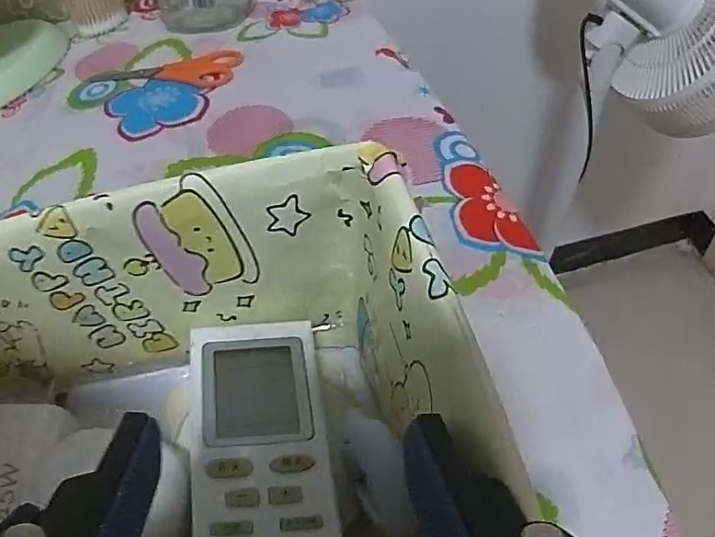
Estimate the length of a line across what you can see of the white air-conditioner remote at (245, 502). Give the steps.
Physical span ~ 4.3 cm
Edges: (192, 508), (336, 493)
Span in the image = sqrt((336 - 192)**2 + (508 - 493)**2) = 145 px
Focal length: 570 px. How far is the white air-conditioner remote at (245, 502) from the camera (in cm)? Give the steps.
Depth = focal length * physical span / span in the image = 570 * 4.3 / 145 = 16.9 cm
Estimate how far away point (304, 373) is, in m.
0.187
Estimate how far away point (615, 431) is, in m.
0.192
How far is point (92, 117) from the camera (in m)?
0.383
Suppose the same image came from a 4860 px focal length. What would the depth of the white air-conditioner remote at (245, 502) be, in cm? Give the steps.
Depth = focal length * physical span / span in the image = 4860 * 4.3 / 145 = 144.1 cm
